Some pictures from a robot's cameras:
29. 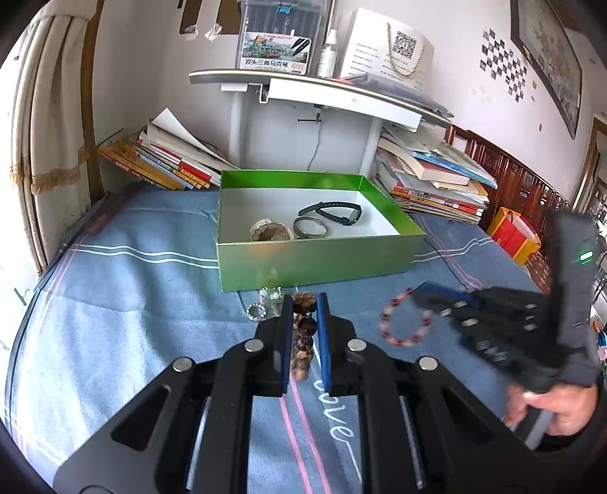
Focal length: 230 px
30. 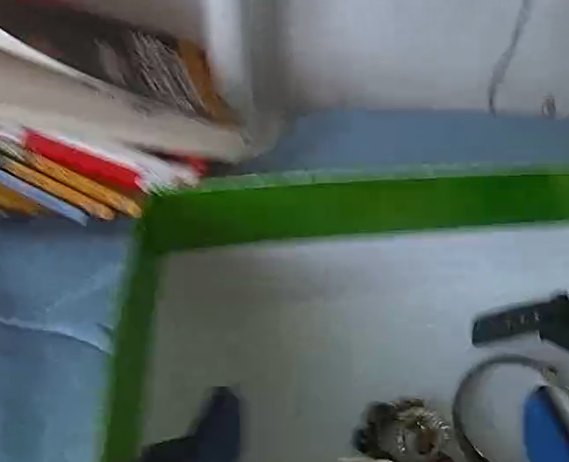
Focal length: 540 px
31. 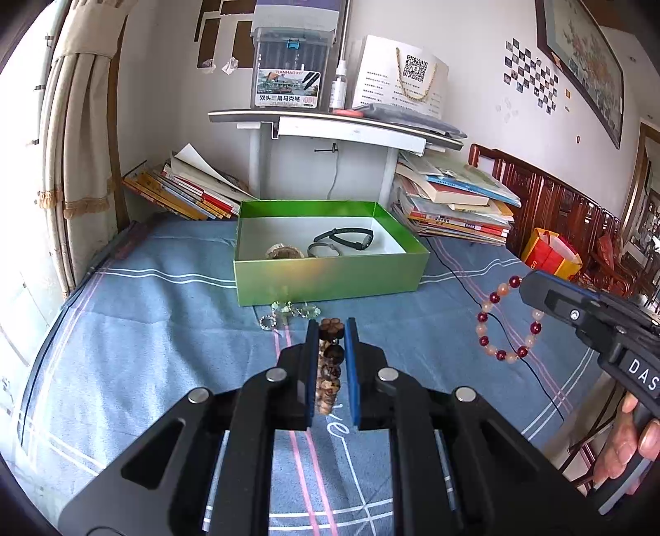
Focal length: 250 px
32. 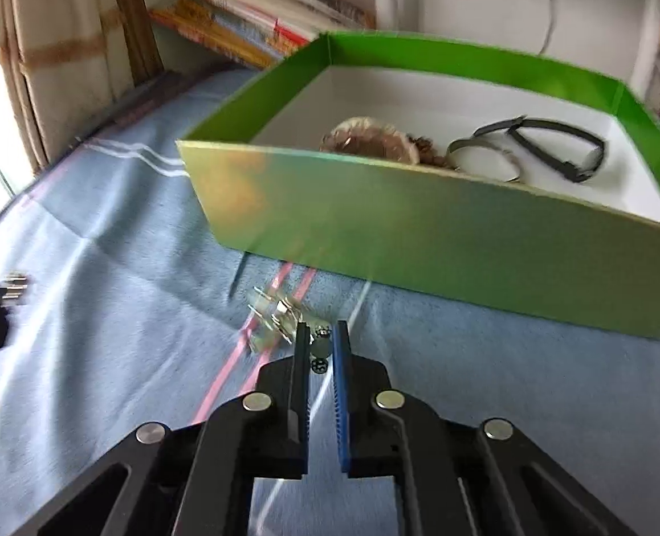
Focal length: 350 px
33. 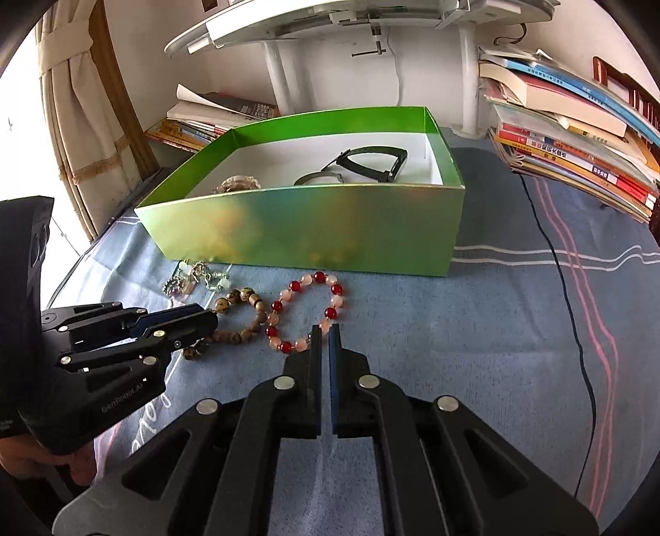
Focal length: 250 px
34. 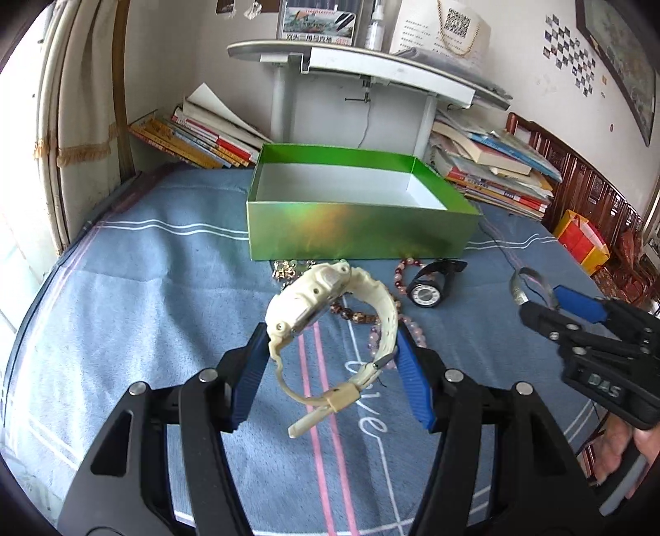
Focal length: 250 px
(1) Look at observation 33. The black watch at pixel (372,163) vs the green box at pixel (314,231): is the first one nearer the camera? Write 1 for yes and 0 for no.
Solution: 0
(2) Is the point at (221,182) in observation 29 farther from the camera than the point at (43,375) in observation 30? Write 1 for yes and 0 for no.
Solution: 1
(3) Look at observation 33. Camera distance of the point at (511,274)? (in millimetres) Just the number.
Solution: 155
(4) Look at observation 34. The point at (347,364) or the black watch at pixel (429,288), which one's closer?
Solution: point at (347,364)
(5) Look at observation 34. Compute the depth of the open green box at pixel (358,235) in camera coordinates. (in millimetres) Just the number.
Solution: 267
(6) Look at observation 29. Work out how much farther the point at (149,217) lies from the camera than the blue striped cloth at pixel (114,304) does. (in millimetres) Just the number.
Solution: 142
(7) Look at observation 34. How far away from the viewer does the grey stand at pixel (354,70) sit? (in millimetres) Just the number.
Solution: 255
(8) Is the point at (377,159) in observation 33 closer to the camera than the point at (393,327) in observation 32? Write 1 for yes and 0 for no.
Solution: 0
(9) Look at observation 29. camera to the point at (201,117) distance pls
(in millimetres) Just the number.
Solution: 479
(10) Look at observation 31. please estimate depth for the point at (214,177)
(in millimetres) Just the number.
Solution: 471
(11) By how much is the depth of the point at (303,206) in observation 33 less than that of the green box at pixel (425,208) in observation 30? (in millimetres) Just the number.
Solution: 77
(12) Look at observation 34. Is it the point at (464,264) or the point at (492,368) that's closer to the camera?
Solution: point at (492,368)
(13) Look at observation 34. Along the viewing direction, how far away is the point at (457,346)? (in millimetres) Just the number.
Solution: 213
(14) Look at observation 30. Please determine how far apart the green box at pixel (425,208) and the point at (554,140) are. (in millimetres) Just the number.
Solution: 231
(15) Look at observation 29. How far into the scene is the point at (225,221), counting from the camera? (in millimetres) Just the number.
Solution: 339
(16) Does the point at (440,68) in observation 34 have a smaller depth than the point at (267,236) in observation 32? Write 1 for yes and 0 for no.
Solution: 0
